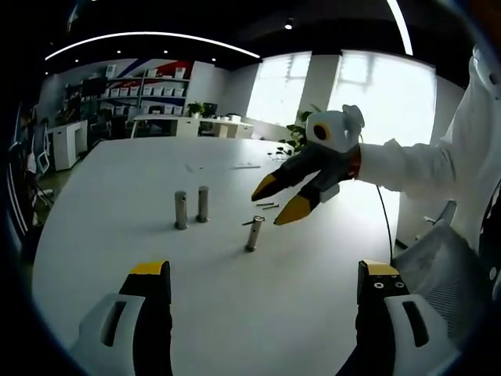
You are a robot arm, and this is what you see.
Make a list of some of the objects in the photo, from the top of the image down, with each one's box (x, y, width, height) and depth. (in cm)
1. white storage box: [175, 67, 11, 12]; 366.9 cm
2. white storage box: [142, 86, 11, 10]; 335.1 cm
3. white storage box: [153, 87, 11, 9]; 356.1 cm
4. white storage box: [174, 89, 11, 8]; 399.7 cm
5. green potted plant: [187, 102, 17, 16]; 288.3 cm
6. green potted plant: [276, 104, 45, 52]; 88.7 cm
7. metal cylinder: [196, 186, 13, 36]; 29.1 cm
8. metal cylinder: [175, 191, 12, 39]; 23.8 cm
9. metal cylinder: [245, 215, 20, 37]; 23.5 cm

